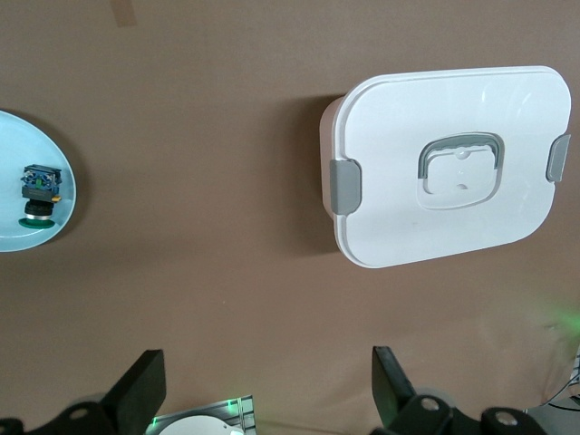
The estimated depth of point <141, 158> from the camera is 19.1 inches.
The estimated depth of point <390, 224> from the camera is 17.2 inches.
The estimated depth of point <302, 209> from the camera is 22.4 inches.
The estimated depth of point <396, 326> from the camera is 27.8 inches.
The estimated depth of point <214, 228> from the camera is 21.4 inches.
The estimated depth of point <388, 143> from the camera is 15.8 inches.
